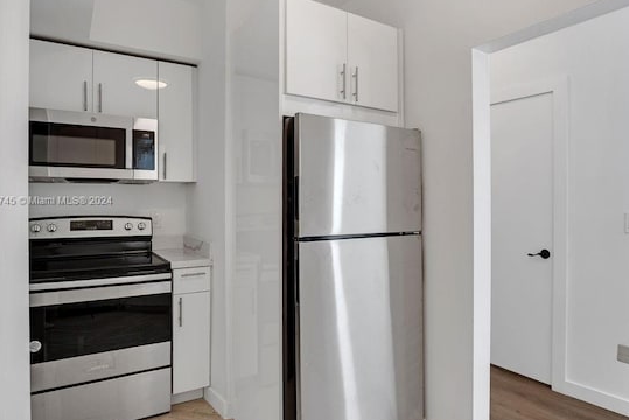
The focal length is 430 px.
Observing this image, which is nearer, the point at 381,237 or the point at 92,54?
the point at 381,237

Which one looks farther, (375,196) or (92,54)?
(92,54)

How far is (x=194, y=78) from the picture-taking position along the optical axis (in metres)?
3.07

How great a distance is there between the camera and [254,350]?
2.25m

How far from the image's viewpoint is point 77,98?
8.91 ft

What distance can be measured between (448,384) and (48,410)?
209cm

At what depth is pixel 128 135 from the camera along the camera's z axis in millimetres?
2707

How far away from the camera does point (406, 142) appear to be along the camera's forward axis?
2219 mm

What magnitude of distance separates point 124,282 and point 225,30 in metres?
1.58

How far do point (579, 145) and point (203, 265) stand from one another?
8.23ft

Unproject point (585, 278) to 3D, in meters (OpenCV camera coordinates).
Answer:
(1.70, 0.43, 2.62)

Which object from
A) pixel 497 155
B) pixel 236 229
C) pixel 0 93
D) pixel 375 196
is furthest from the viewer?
pixel 497 155

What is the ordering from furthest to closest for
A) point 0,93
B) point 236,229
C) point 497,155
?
point 497,155, point 236,229, point 0,93

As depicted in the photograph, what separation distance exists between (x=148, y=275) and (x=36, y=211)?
0.94 metres

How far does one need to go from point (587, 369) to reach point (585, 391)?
0.14 meters

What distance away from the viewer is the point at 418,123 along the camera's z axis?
2340 millimetres

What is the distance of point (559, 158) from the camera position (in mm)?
2745

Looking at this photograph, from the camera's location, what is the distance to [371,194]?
2.10m

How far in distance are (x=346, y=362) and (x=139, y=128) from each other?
1.89m

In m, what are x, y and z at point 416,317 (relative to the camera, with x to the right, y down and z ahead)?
(0.54, 0.57, 2.27)

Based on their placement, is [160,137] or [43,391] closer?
[43,391]

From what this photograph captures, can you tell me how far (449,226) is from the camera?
217 cm

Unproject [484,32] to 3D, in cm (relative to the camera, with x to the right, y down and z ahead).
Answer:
(81, -84, 197)
